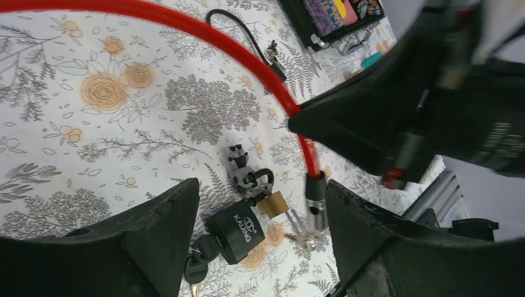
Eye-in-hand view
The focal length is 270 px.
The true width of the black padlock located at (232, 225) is 4.9 cm.
